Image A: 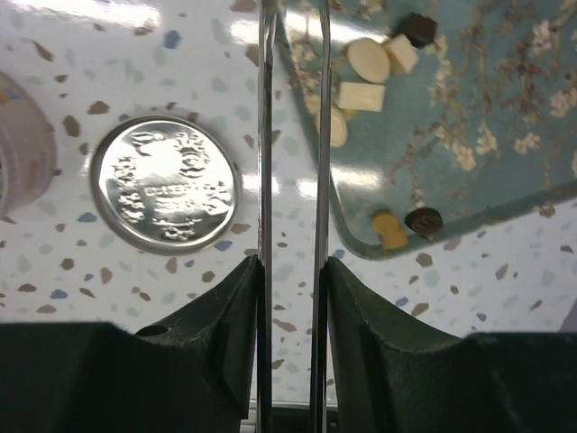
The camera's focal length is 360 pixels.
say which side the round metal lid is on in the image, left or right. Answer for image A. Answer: left
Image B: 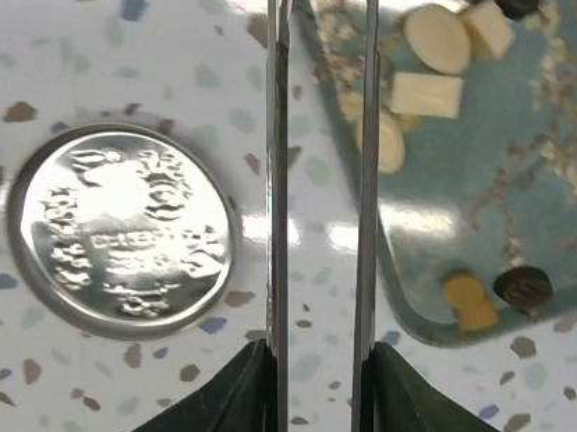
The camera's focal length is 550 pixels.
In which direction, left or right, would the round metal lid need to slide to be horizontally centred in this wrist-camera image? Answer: right
